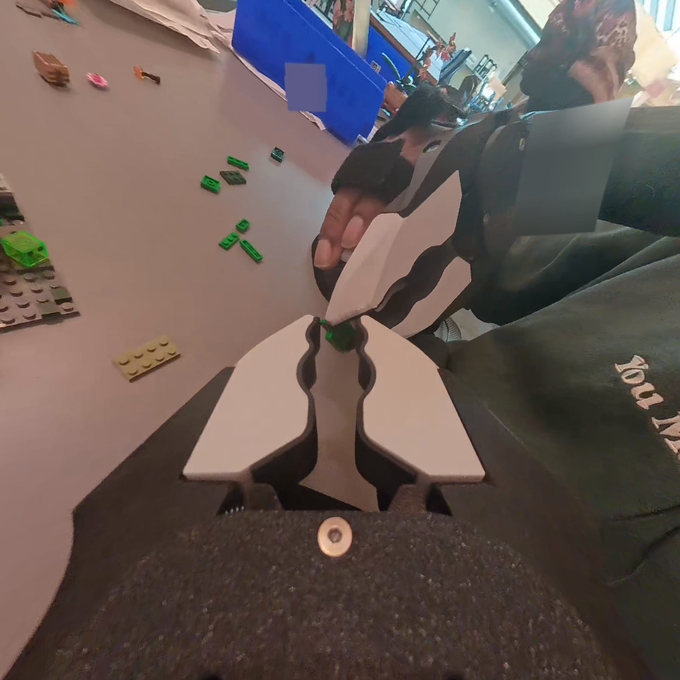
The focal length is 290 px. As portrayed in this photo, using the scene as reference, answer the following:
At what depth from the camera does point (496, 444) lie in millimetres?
70

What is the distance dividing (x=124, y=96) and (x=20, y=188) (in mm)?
177

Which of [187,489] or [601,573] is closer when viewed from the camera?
[187,489]

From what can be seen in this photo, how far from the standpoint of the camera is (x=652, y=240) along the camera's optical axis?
0.843 ft

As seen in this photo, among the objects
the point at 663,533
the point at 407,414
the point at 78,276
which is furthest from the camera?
the point at 78,276

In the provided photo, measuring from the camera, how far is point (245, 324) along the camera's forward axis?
9.06 inches

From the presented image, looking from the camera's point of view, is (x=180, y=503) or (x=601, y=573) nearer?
(x=180, y=503)

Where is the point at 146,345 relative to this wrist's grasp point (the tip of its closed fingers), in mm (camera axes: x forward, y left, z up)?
(37, 121, -13)

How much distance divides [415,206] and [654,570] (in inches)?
8.41

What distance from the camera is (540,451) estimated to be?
0.648ft

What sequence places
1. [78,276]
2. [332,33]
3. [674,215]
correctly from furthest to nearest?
1. [332,33]
2. [78,276]
3. [674,215]

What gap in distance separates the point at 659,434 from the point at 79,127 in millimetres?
473

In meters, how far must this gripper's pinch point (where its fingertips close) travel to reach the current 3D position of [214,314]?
0.12

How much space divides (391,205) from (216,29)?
627mm

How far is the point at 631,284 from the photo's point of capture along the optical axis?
234mm

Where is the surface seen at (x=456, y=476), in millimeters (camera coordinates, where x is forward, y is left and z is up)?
(63, -26, -30)

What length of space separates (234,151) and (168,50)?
191 millimetres

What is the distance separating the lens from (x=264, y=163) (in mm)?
368

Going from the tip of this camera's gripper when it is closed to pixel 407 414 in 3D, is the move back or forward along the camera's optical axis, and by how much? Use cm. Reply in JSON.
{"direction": "back", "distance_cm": 6.6}

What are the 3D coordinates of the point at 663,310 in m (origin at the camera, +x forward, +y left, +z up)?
(0.205, -0.233, 0.021)

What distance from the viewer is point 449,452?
0.223ft

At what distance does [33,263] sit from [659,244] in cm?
45.4

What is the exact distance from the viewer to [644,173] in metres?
0.12

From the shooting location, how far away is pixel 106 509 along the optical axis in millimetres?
56

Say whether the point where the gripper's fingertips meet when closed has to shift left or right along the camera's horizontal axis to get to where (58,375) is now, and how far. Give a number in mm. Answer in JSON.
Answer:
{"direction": "left", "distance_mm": 149}

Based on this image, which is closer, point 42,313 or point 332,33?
point 42,313

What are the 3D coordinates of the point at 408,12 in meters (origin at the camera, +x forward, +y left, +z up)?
(4.433, -1.059, 5.094)
